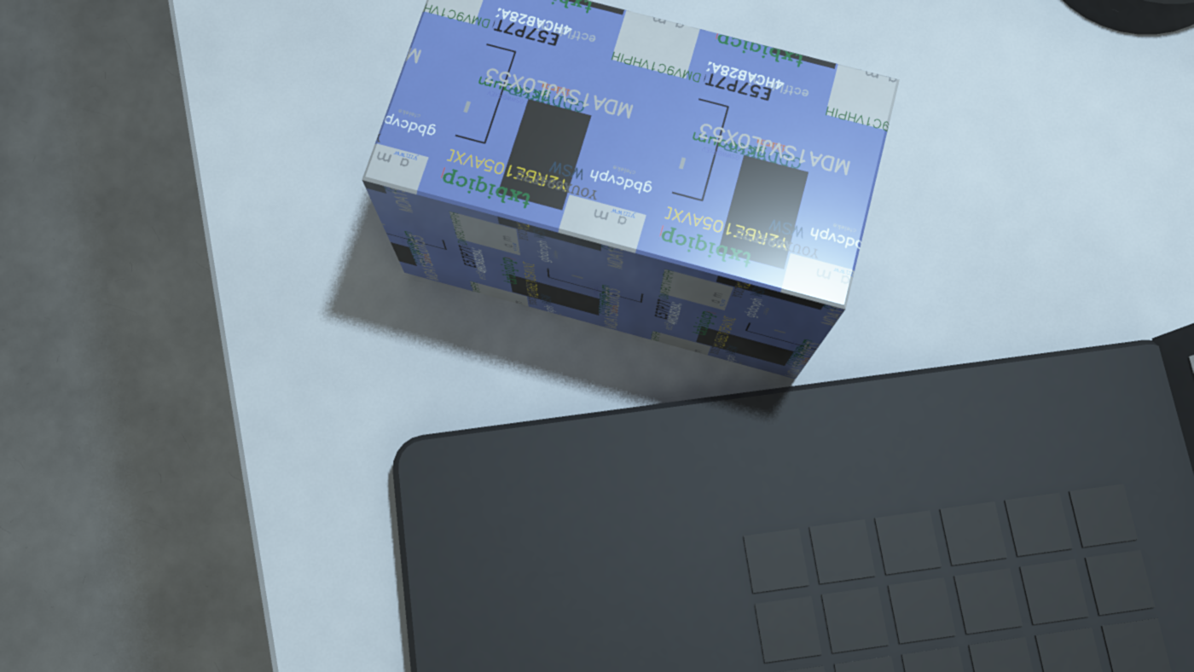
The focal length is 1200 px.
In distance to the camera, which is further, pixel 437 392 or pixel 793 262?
pixel 437 392

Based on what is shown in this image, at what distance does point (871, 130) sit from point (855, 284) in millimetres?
78

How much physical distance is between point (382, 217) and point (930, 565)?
18.1cm

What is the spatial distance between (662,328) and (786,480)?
0.06 metres

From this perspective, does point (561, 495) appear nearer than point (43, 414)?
Yes

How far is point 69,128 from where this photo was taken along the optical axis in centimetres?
112.8

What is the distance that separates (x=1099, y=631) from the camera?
335mm

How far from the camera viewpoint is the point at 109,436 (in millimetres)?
1050

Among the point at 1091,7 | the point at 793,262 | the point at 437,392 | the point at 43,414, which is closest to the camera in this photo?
the point at 793,262

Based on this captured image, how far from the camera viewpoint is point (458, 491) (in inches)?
13.55

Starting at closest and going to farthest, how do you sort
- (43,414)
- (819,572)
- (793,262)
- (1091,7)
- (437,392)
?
(793,262), (819,572), (437,392), (1091,7), (43,414)

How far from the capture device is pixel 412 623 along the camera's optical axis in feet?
1.10

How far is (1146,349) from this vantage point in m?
0.36

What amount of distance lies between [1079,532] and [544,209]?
0.587 feet

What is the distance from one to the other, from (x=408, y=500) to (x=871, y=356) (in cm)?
14.6

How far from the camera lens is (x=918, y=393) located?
353 mm

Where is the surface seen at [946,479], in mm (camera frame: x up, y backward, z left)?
(-41, -346, -101)

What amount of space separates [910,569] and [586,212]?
0.14m

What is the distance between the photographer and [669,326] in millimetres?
349

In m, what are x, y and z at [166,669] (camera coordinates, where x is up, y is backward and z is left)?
(-0.278, -0.997, 0.358)

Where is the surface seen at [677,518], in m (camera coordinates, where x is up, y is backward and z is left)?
(-0.052, -0.343, -0.023)

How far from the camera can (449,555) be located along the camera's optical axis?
1.113 ft
